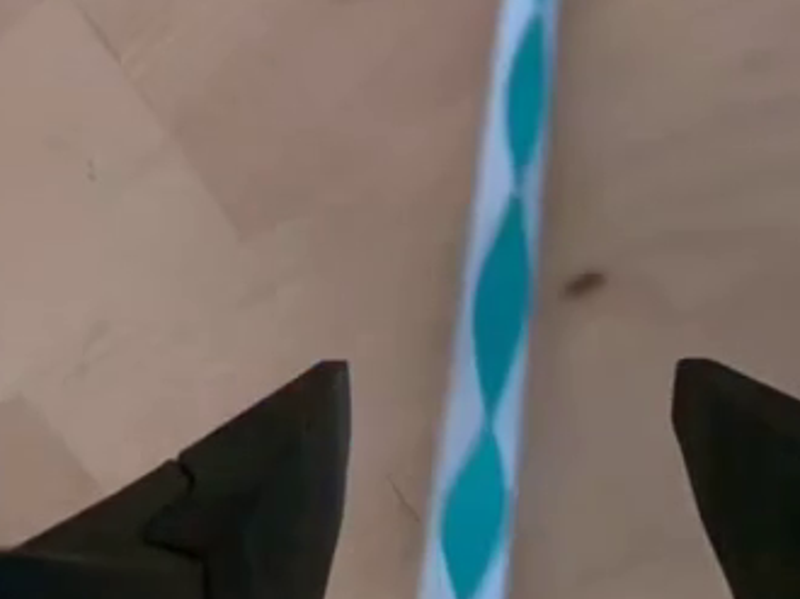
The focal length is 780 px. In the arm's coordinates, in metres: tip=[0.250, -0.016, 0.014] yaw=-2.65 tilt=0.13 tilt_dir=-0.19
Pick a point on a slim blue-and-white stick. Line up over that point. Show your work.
Slim blue-and-white stick: at (490, 301)
Spot straight below the gripper: (511, 319)
Offset right in the image ≈ -0.003 m
Offset up in the image ≈ 0.003 m
Image right, in the arm's axes = (cos(yaw), sin(yaw)) = (cos(-2.65), sin(-2.65)) = (-0.882, -0.472)
Image up, in the arm's axes = (-sin(yaw), cos(yaw)) = (0.472, -0.882)
Move = offset right × image right + offset up × image up = -0.003 × (-0.882, -0.472) + 0.003 × (0.472, -0.882) = (0.004, -0.001) m
Target = tip + move = (0.250, -0.016) + (0.004, -0.001) = (0.254, -0.017) m
Distance to move = √(0.004² + (-0.001)²) = 0.004 m
Lined up before the move (within 0.02 m)? 0.004 < 0.02, so yes
